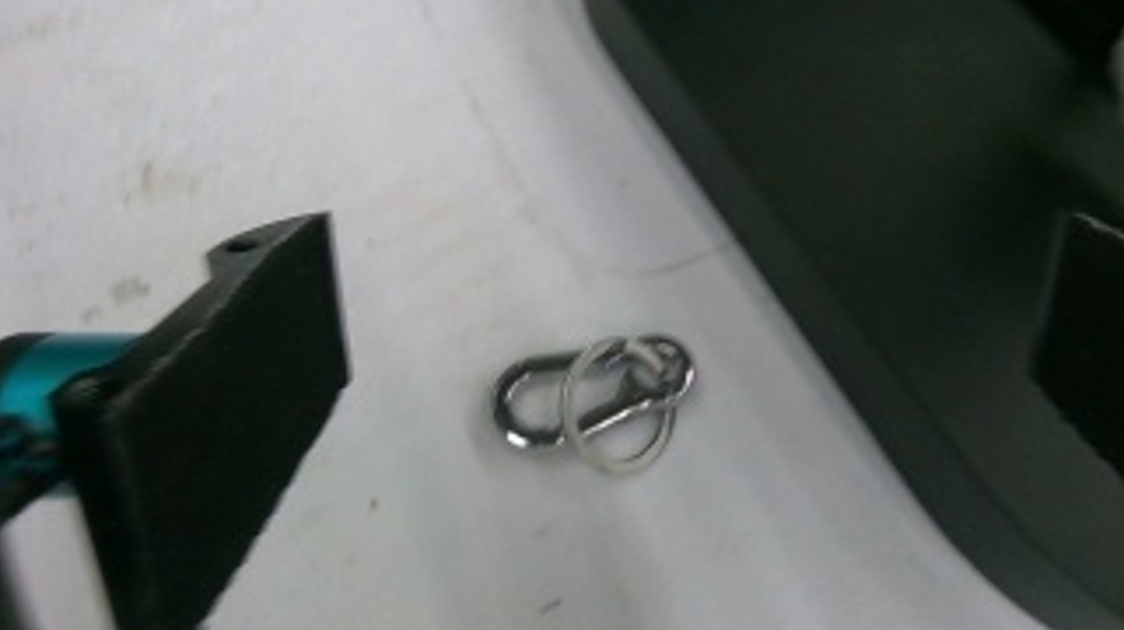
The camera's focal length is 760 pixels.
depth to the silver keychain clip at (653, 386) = 178 millimetres
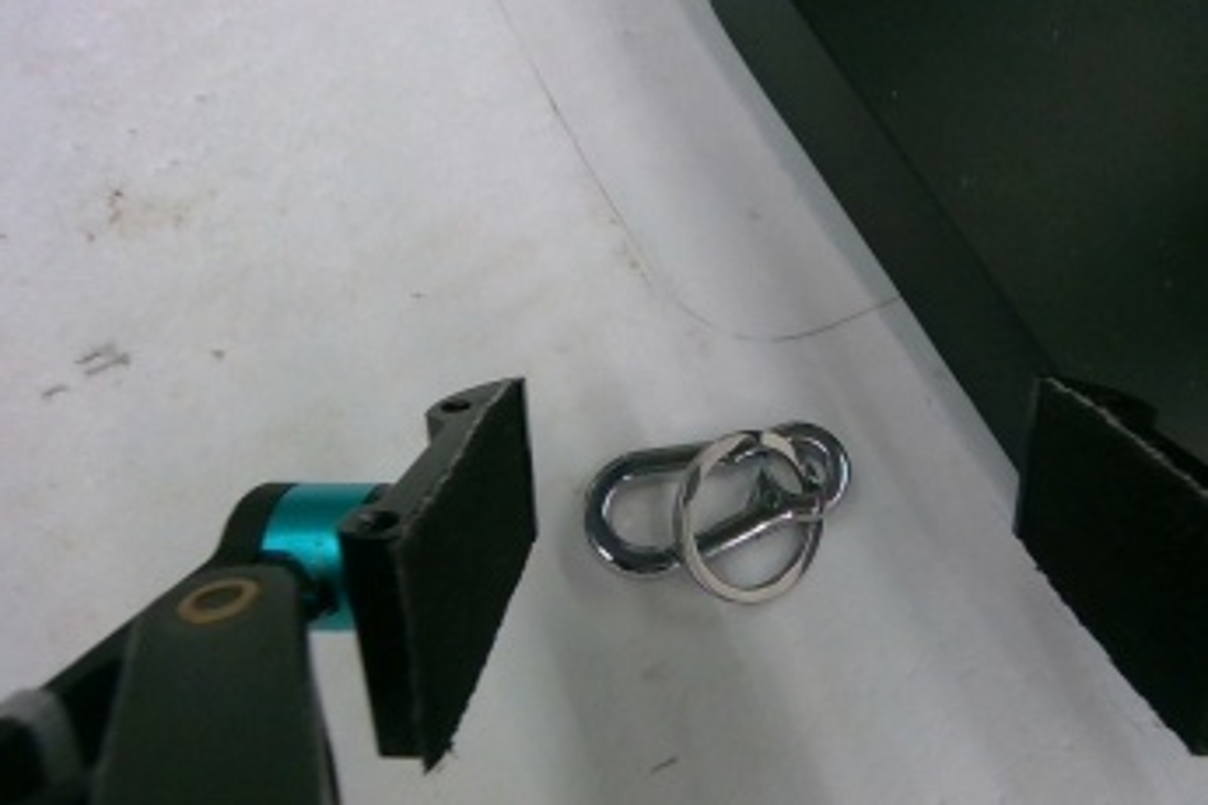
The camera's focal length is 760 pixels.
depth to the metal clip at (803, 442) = 138 millimetres
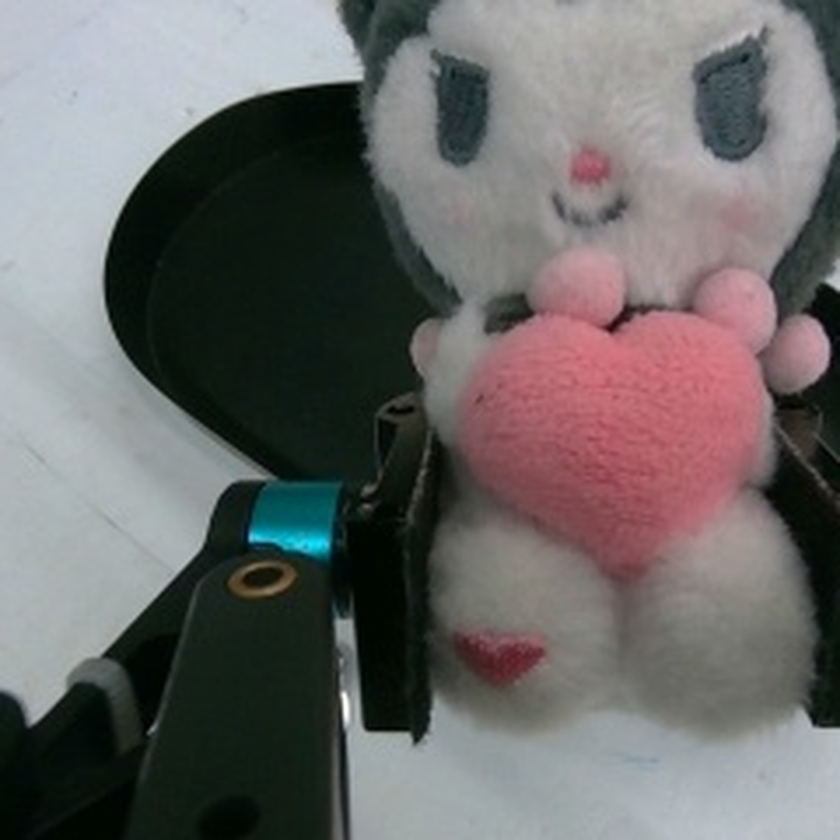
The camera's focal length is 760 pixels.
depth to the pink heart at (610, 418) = 73 millimetres
